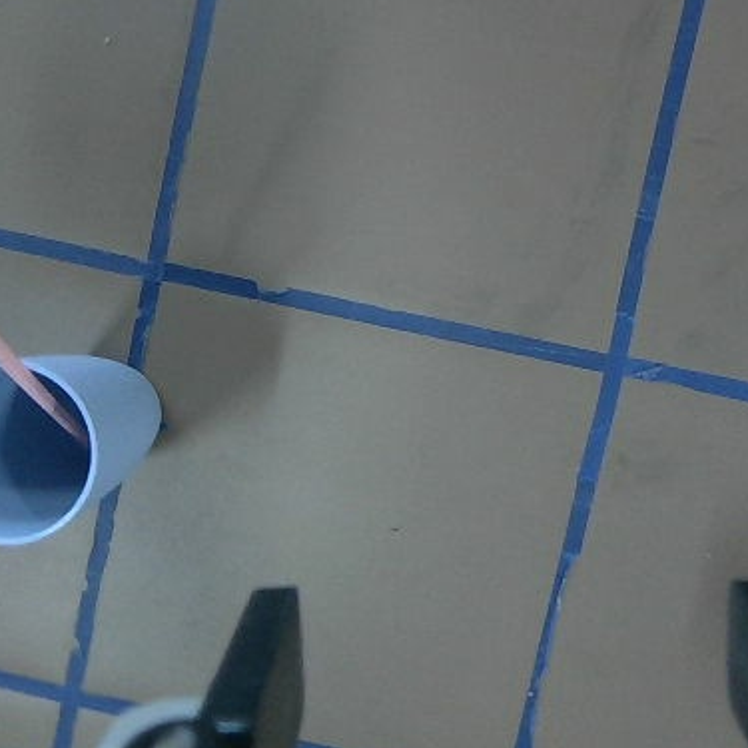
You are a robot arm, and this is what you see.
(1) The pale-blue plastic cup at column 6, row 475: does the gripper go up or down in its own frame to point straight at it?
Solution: down
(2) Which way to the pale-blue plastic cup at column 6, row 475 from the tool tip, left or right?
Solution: left
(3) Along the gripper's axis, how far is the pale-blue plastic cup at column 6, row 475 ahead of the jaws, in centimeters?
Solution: 28
